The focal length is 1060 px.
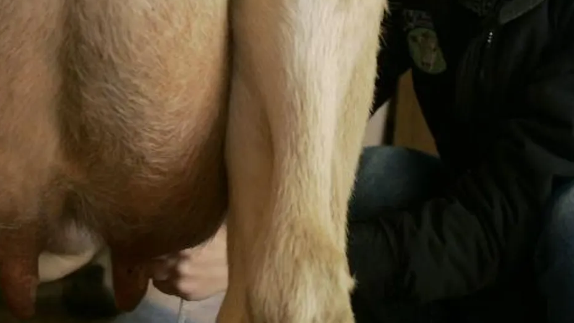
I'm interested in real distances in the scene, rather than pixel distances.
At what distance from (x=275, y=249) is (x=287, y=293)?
4cm

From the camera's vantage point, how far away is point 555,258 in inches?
49.1

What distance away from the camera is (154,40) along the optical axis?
0.86m

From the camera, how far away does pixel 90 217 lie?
100 cm

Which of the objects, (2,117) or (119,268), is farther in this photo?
(119,268)

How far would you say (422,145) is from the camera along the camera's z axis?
9.95 feet

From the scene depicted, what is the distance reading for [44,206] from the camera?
3.18 ft

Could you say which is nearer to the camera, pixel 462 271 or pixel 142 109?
pixel 142 109

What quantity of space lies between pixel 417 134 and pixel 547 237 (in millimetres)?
1792

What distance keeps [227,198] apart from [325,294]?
15cm

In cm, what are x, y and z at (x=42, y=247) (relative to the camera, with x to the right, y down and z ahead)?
(-24, 8, 104)

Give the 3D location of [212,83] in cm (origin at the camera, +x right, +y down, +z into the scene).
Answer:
(-6, -7, 91)

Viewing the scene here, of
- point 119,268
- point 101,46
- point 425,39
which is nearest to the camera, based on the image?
point 101,46

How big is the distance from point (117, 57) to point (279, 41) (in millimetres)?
133

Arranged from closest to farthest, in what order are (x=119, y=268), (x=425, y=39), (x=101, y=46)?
(x=101, y=46), (x=119, y=268), (x=425, y=39)

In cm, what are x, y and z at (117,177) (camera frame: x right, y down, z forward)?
(-15, 1, 94)

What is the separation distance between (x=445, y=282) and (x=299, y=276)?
40cm

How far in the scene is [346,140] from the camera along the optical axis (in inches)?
37.0

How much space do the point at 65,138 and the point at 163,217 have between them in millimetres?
125

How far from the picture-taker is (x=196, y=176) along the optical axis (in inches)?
37.4

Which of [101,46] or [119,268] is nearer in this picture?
[101,46]

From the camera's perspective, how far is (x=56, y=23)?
2.82ft

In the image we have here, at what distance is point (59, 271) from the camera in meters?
1.53
